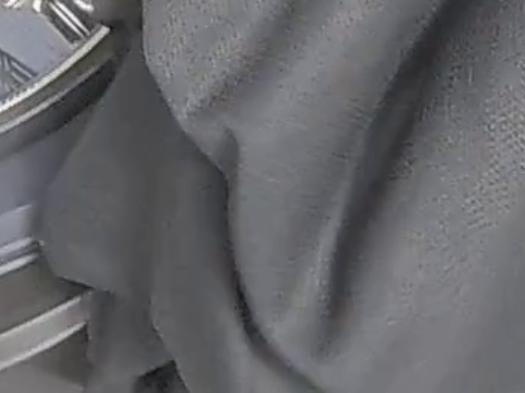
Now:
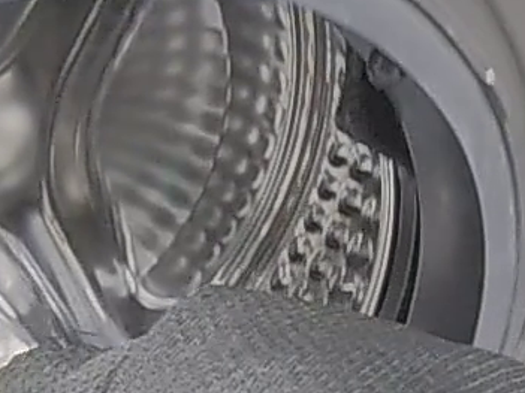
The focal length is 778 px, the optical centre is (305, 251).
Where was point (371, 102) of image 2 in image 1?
out of view
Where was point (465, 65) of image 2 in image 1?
out of view
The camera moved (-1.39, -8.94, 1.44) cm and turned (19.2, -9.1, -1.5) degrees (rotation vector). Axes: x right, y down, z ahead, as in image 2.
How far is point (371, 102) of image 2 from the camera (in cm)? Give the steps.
Match in image 1: out of view, so can't triangulate
Depth by eye ~ 29.3 cm
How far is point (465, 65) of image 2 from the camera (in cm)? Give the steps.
Match in image 1: out of view, so can't triangulate
Depth by eye ~ 23.3 cm
